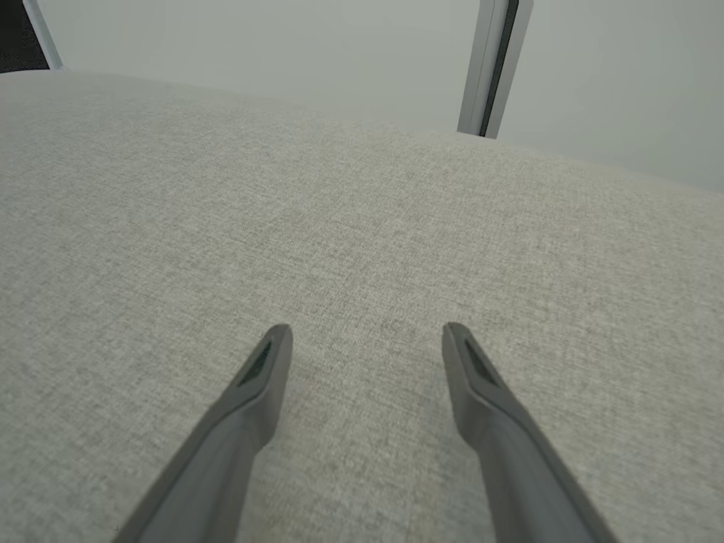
point x=62, y=326 or point x=299, y=142 nearer to camera
Format: JSON
Answer: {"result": "point x=62, y=326"}
If you measured from the camera, how much farther would point x=416, y=96 be than point x=317, y=221 in inches? Format: JSON
Answer: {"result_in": 17.8}
Can you tell me which is farther away, point x=128, y=310 or point x=544, y=47? Format: JSON
Answer: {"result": "point x=544, y=47"}
Any idea how far point x=128, y=310 is from point x=299, y=142 in inches? Format: JSON
Answer: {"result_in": 6.2}
